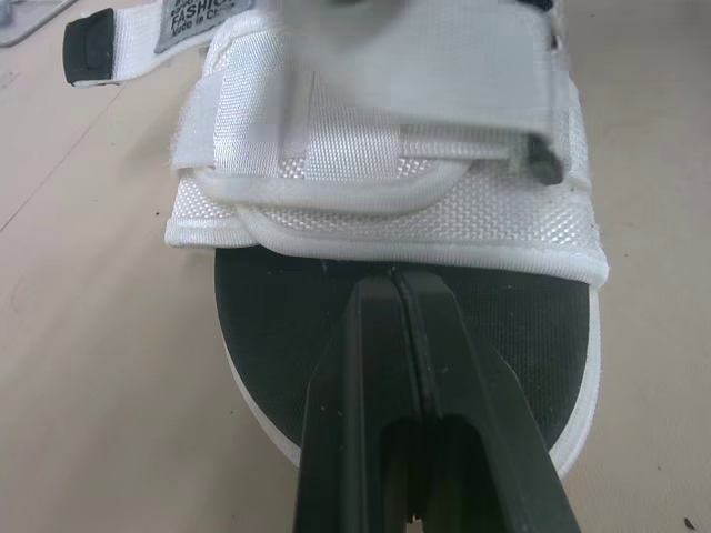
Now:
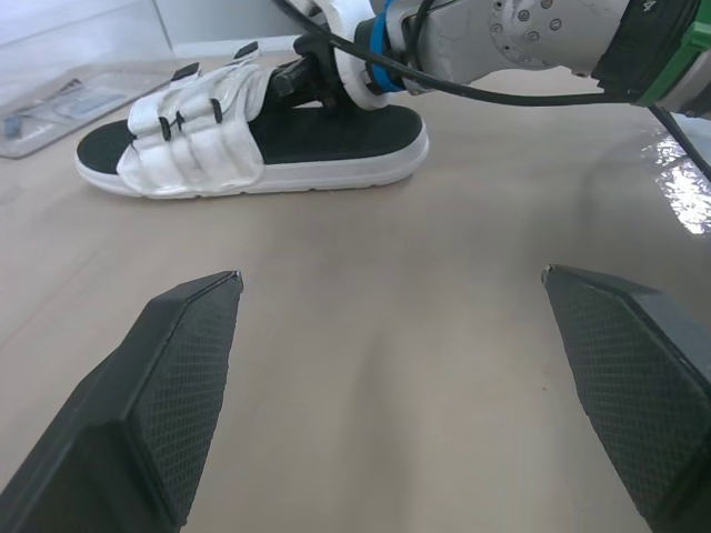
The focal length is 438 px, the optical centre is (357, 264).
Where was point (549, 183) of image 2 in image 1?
out of view
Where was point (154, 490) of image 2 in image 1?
on the gripper
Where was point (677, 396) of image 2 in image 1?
on the gripper
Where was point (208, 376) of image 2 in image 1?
on the gripper
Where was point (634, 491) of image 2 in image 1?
on the gripper
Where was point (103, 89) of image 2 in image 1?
out of view
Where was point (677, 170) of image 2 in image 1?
out of view
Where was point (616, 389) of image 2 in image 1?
on the gripper
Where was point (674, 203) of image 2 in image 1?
out of view
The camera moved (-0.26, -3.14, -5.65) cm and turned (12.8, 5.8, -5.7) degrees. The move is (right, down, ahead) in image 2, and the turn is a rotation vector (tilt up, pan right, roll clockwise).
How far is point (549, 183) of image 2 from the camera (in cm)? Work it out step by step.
Same point in image 1: out of view, so can't triangulate
Depth ≈ 27.8 cm
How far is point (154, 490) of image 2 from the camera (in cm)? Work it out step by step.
Same point in image 1: it moves with the camera, so can't triangulate
Depth ≈ 6.1 cm
